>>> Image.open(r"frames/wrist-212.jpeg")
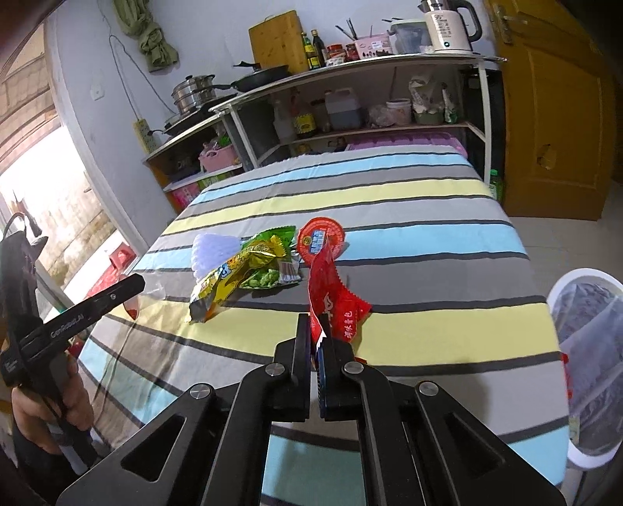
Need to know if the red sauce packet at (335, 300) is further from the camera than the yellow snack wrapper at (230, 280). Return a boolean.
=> false
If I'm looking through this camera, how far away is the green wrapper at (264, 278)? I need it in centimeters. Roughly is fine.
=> ~22 cm
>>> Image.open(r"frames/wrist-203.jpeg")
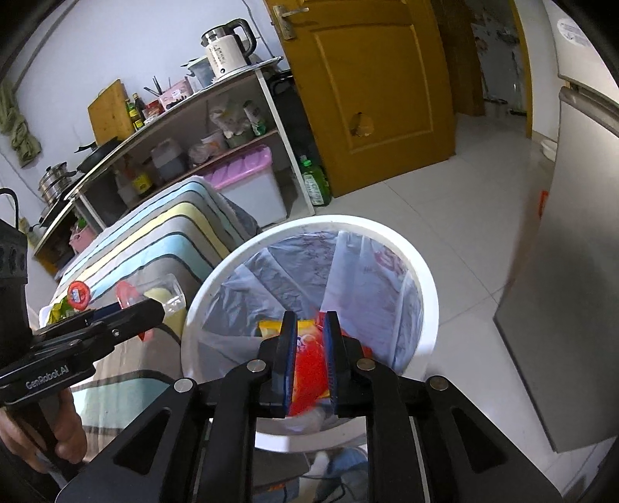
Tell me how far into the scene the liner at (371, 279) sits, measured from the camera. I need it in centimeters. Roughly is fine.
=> ~27 cm
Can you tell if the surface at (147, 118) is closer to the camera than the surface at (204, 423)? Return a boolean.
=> false
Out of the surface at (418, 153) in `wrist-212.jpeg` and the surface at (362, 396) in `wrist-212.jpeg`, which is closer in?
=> the surface at (362, 396) in `wrist-212.jpeg`
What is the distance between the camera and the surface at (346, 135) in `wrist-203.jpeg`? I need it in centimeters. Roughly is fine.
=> ~97 cm
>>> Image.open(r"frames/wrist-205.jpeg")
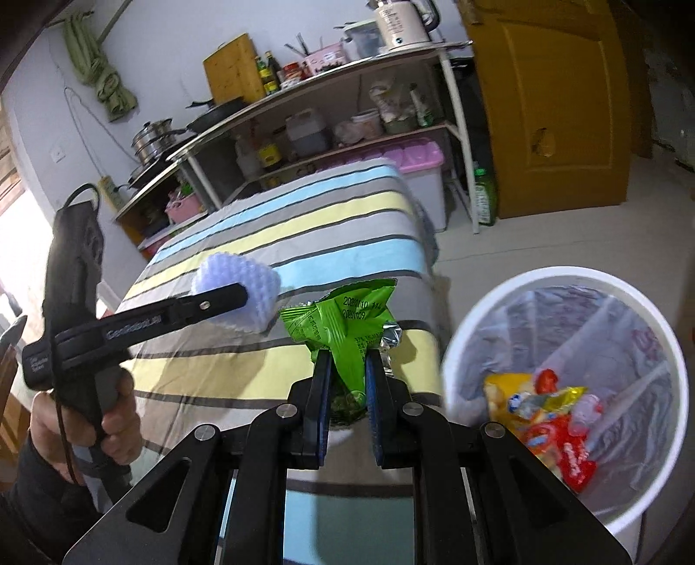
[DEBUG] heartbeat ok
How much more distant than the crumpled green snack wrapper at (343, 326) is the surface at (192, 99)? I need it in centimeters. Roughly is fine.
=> ~89 cm
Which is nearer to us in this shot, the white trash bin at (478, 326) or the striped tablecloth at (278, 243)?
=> the white trash bin
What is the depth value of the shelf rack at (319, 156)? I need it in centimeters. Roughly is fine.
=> ~107 cm
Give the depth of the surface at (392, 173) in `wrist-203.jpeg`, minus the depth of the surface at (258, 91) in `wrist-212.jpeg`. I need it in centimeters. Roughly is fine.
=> 38 cm
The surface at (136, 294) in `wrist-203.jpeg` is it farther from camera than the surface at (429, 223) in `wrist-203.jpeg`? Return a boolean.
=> false
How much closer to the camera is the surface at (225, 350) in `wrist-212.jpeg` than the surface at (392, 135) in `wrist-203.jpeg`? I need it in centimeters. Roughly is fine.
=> 82 cm
